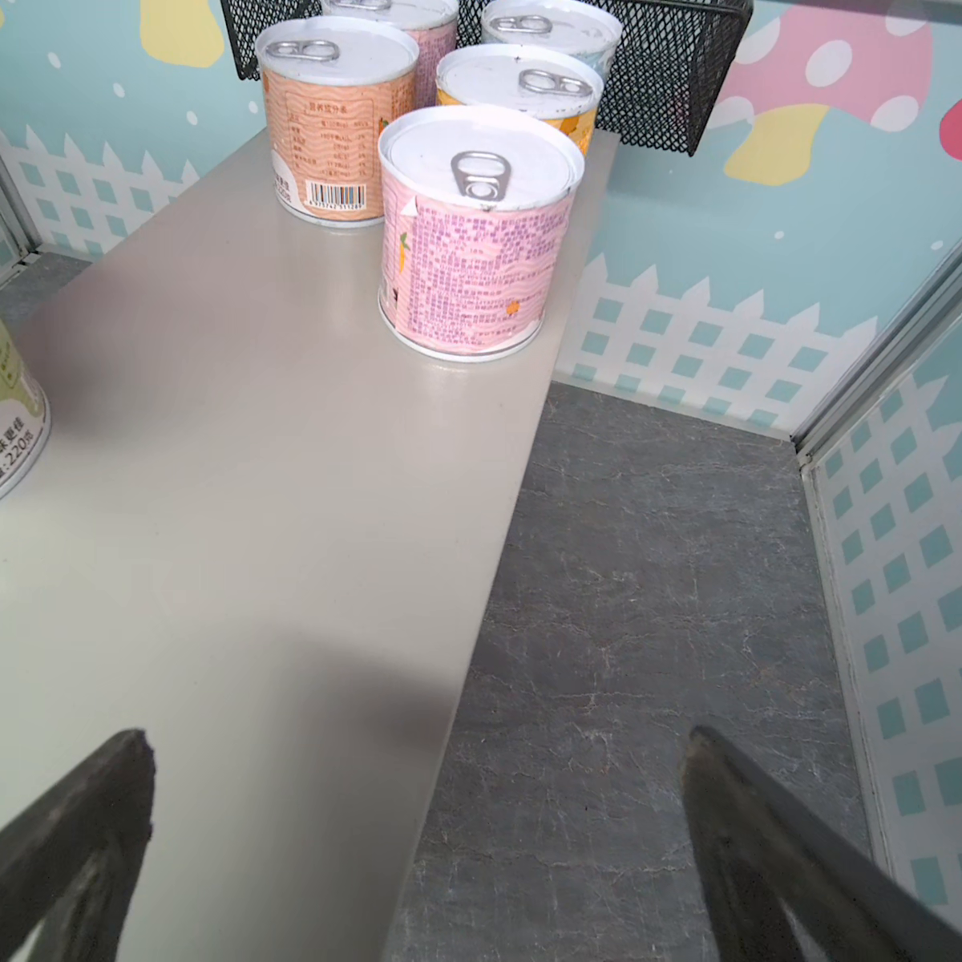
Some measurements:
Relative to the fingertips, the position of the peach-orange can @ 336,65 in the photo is higher.
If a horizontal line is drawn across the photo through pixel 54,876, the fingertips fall above it.
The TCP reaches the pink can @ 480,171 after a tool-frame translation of 2.5 cm to the right, 8.7 cm up and 15.1 cm forward.
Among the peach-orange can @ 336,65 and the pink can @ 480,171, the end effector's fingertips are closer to the pink can.
